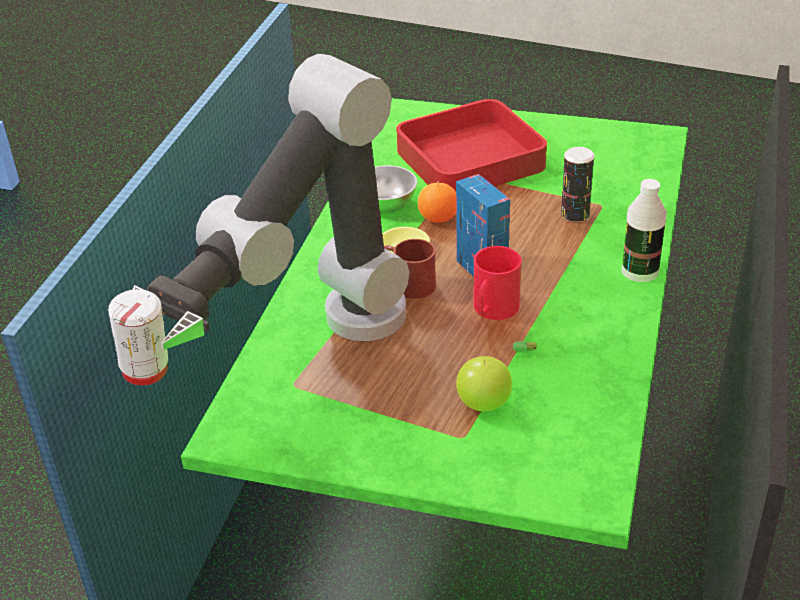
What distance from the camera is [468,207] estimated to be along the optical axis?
190.2cm

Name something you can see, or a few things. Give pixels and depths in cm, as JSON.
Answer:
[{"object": "mug", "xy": [497, 282], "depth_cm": 183.1}, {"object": "bin", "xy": [471, 144], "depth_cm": 232.4}]

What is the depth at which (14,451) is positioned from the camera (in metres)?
2.686

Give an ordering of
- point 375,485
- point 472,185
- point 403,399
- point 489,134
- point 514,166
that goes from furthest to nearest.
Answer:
point 489,134 > point 514,166 > point 472,185 > point 403,399 > point 375,485

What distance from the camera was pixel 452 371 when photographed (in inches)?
70.20

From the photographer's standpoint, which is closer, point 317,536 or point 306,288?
point 306,288

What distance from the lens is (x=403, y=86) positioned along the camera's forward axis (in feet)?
13.337

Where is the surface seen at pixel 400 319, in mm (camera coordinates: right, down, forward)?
(1, 32, 1858)

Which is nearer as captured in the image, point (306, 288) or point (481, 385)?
point (481, 385)

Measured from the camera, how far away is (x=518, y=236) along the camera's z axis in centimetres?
206.6

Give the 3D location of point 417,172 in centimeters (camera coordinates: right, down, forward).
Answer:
(3.5, -25.2, 224.1)

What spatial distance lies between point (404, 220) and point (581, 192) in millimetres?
330

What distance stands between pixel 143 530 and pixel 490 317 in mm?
764

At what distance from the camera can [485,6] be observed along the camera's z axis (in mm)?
4309

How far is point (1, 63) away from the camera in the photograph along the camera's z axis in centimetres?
432.9

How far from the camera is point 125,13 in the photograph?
183.21 inches

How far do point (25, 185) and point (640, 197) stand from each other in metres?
2.376

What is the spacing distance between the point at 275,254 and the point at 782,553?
4.380ft
